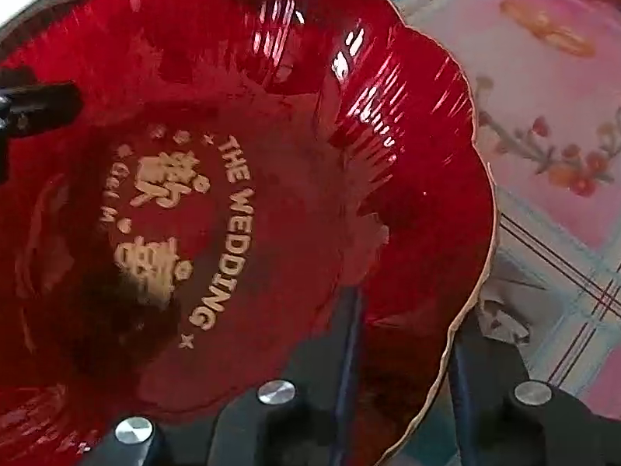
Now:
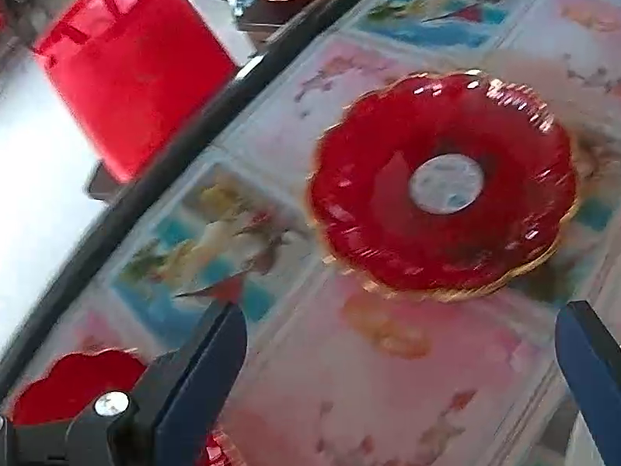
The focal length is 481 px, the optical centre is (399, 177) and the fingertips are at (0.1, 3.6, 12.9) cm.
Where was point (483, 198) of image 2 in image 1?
out of view
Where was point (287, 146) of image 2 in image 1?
out of view
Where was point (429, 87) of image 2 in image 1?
out of view
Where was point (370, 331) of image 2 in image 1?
[530, 27]
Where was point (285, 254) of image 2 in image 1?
out of view
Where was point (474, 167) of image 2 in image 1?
out of view
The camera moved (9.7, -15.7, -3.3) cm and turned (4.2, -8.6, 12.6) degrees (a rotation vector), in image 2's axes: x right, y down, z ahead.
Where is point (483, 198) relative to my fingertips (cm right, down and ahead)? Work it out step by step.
In image 1: out of view, so can't triangulate
Depth by eye ≈ 28.5 cm
Right of the camera = (x - centre x) × depth / focal length = (483 - 399) × 28.5 / 481 = 5.0 cm
Down from the camera = (y - centre y) × depth / focal length = (198 - 177) × 28.5 / 481 = 1.2 cm
Offset = (right, down, depth) - fingertips = (5.0, 1.2, 28.5) - (0.1, 3.6, 12.9) = (4.9, -2.4, 15.6) cm
Would the fingertips close on that exact spot? no
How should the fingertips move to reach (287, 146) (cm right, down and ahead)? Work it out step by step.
In image 1: out of view, so can't triangulate
Depth by eye ≈ 34.3 cm
Right of the camera ≈ -8.2 cm
Down from the camera ≈ -2.2 cm
Offset = (right, down, depth) - fingertips = (-8.2, -2.2, 34.3) - (0.1, 3.6, 12.9) = (-8.3, -5.8, 21.4) cm
Would the fingertips close on that exact spot? no
